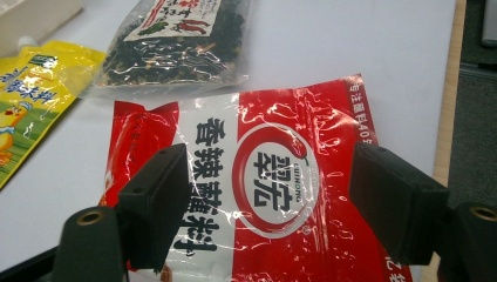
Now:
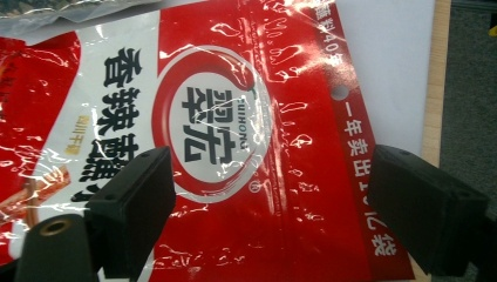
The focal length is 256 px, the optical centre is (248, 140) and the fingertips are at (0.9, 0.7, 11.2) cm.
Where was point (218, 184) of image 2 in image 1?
[279, 225]
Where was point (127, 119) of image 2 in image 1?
[213, 170]
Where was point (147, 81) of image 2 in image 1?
[229, 144]
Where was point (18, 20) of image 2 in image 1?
[136, 89]
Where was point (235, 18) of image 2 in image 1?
[293, 105]
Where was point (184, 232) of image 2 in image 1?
[253, 259]
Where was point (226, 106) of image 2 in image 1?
[286, 168]
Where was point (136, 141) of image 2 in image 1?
[220, 187]
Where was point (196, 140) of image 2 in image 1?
[263, 191]
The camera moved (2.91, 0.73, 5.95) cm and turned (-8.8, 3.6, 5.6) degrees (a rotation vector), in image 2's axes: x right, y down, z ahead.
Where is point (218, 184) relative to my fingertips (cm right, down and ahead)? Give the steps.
Match in image 1: (279, 225)
Lens distortion: small
Without the rotation = (279, 225) rotated by (8.8, -3.6, -5.6) degrees = (268, 180)
Shift in x = 268 − 218 = 50 px
Pixels from centre = 268 − 248 = 20 px
Depth = (focal length × move right − pixels from centre × move ahead) ÷ shift = (256 × 2.91 − 20 × 5.95) ÷ 50 = (744.96 − 119) ÷ 50 = 625.96 ÷ 50 = 12.5 cm
Right of the camera = (x − centre x) × depth ÷ focal length = (218 − 248) × 12.5 ÷ 256 = -1.5 cm
Down from the camera = (y − centre y) × depth ÷ focal length = (184 − 140) × 12.5 ÷ 256 = 2.1 cm
From the fingertips = (right, down, depth) − fingertips = (-1.5, 2.1, 12.5) − (0.9, 0.7, 11.2) = (-2.4, 1.4, 1.3) cm
Between the fingers? no
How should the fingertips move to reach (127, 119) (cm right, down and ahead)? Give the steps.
Match in image 1: (213, 170)
Lens distortion: small
Without the rotation = (213, 170) rotated by (8.8, -3.6, -5.6) degrees = (198, 135)
Shift in x = 198 − 127 = 71 px
Pixels from centre = 198 − 248 = -50 px
Depth = (focal length × move right − pixels from centre × move ahead) ÷ shift = (256 × 2.91 − (-50) × 5.95) ÷ 71 = (744.96 − (-297.5)) ÷ 71 = 1042.46 ÷ 71 = 14.7 cm
Right of the camera = (x − centre x) × depth ÷ focal length = (127 − 248) × 14.7 ÷ 256 = -6.9 cm
Down from the camera = (y − centre y) × depth ÷ focal length = (119 − 140) × 14.7 ÷ 256 = -1.2 cm
From the fingertips = (right, down, depth) − fingertips = (-6.9, -1.2, 14.7) − (0.9, 0.7, 11.2) = (-7.8, -1.9, 3.5) cm
Between the fingers? no
